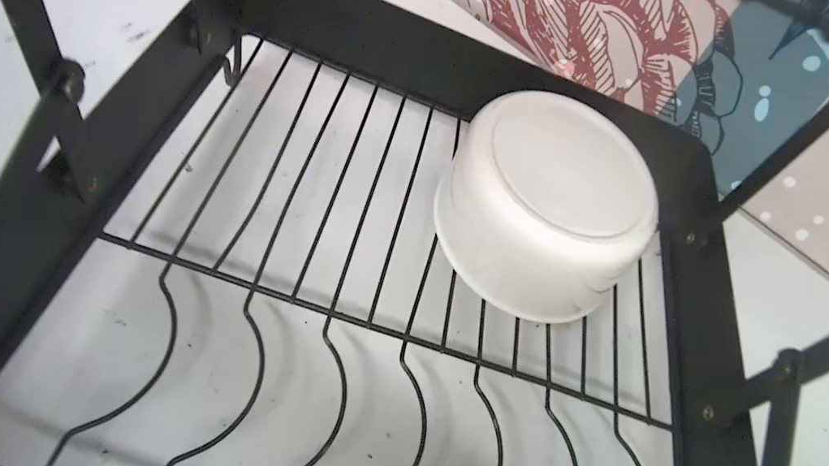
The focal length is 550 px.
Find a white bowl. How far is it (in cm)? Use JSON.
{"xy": [544, 202], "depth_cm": 24.3}
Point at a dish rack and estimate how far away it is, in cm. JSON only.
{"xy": [365, 405], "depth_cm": 24.6}
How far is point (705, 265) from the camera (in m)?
0.285
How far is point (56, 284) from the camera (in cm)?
20.8
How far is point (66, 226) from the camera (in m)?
0.206
